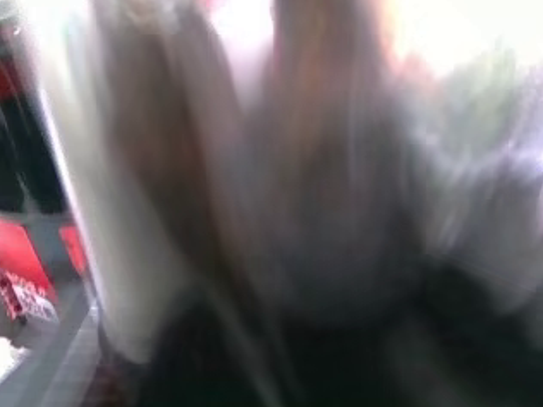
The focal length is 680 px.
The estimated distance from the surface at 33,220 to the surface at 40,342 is 3.6cm.
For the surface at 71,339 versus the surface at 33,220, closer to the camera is the surface at 71,339.
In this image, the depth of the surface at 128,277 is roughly 7.0cm.
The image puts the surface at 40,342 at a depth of 6.7cm.
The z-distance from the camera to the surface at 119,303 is 6.9cm.
